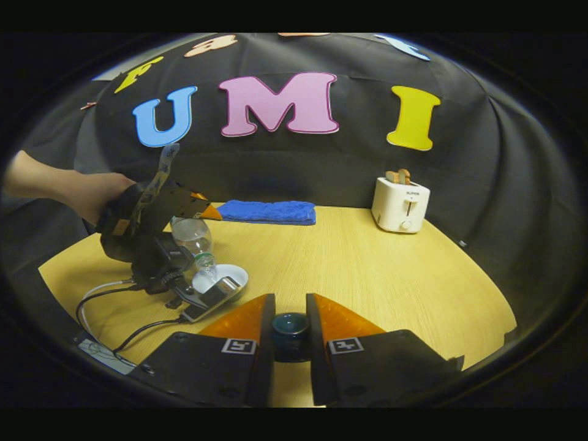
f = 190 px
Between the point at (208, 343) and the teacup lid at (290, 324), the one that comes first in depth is the point at (208, 343).
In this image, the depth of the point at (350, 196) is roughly 0.626 m.
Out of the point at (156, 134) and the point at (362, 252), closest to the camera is the point at (362, 252).
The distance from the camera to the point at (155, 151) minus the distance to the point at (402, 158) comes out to 0.084 m.
